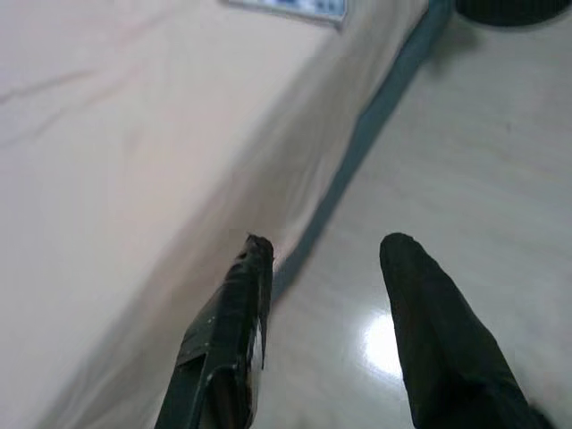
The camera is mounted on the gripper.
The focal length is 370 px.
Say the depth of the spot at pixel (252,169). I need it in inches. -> Close to 20.9 inches.
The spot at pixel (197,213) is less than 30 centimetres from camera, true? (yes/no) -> no
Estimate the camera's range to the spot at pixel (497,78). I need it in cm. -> I'd estimate 92.7 centimetres.
